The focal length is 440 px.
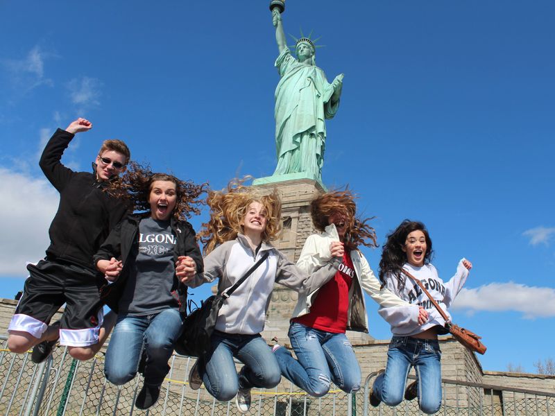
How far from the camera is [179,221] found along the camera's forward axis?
4.00 m

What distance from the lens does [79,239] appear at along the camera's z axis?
3740mm

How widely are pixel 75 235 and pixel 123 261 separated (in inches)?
23.0

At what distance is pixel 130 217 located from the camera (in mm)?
3857

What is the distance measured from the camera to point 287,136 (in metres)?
18.4

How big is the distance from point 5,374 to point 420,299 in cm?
755

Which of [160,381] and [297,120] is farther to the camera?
[297,120]

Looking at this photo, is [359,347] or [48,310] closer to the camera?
[48,310]

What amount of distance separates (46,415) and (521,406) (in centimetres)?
1064

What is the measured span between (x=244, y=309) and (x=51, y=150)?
2272 mm

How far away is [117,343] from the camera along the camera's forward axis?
3398mm

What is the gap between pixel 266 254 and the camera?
13.4 ft

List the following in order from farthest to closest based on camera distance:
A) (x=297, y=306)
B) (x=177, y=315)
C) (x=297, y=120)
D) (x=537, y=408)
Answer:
(x=297, y=120)
(x=537, y=408)
(x=297, y=306)
(x=177, y=315)

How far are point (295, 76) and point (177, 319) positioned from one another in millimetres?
17427

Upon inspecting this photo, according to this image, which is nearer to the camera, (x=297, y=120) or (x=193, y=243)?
(x=193, y=243)

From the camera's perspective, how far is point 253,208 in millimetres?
4254

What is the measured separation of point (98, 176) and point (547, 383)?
12954mm

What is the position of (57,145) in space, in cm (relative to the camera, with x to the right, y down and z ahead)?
(-202, -58, 407)

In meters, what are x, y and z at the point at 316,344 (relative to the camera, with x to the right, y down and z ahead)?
(0.35, 1.24, 4.03)

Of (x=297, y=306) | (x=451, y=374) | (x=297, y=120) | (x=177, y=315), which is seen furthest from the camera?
(x=297, y=120)

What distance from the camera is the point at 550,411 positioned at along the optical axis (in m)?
10.8

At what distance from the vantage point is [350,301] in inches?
177

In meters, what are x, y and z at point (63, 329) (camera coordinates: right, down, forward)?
(-1.67, 0.95, 3.46)
